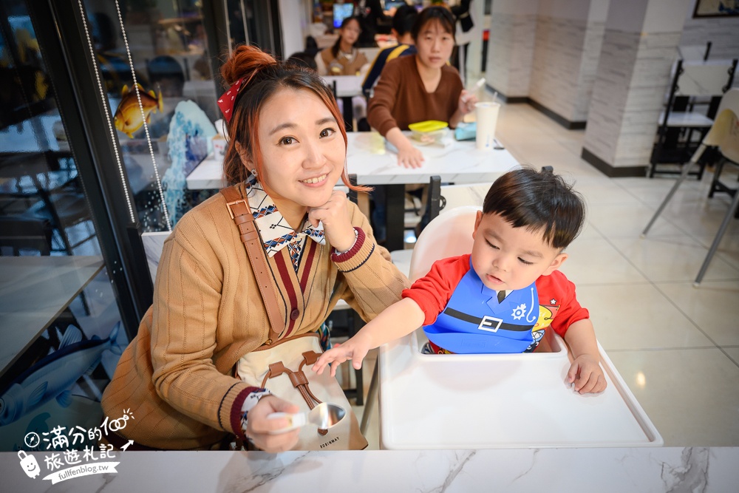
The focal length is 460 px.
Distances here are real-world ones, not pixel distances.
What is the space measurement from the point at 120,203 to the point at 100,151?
0.19m

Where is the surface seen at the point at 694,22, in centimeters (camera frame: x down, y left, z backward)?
(-275, -398, -566)

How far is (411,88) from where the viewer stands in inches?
106

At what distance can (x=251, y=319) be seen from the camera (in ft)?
3.66

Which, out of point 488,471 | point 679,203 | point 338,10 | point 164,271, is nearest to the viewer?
point 488,471

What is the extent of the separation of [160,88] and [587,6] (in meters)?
5.35

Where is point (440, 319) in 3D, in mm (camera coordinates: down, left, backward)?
(182, -176, -1148)

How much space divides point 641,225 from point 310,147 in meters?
3.34

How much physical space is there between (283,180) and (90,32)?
0.90 metres

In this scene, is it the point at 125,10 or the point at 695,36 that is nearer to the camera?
the point at 125,10

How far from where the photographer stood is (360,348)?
37.4 inches

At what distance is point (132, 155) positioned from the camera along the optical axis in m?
1.74

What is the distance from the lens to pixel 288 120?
0.99m

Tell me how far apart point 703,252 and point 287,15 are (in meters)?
5.39

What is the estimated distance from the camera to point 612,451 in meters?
0.76

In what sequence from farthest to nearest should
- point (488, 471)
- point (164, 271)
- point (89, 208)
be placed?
point (89, 208) > point (164, 271) > point (488, 471)

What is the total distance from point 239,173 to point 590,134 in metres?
4.58

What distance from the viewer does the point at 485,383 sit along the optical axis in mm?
1008

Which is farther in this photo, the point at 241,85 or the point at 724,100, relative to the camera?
the point at 724,100

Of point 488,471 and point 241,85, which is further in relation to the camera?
point 241,85

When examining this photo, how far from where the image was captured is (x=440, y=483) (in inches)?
28.1

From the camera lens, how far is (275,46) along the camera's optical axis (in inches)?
214

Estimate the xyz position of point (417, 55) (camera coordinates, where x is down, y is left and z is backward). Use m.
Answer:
(-1.09, -0.28, -2.64)
